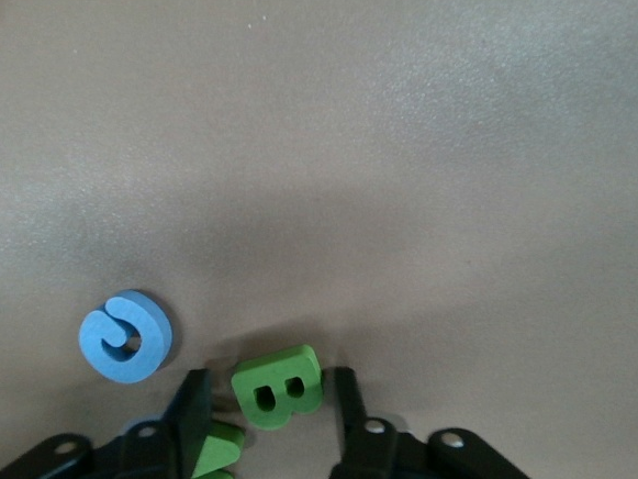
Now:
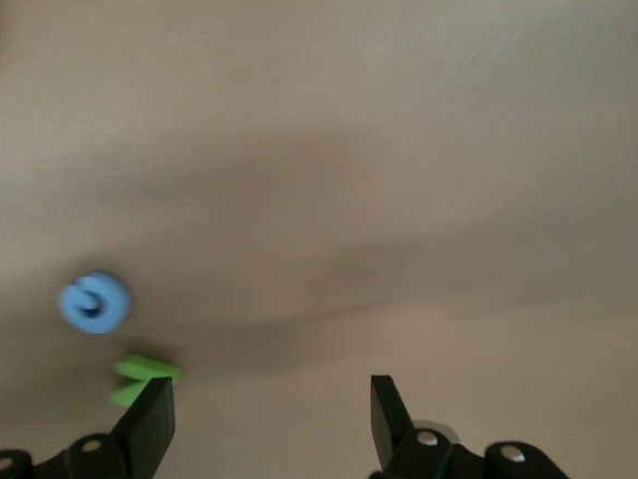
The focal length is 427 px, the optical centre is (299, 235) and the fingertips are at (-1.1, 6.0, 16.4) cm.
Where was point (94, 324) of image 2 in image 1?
[127, 369]
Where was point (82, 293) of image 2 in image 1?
[109, 323]
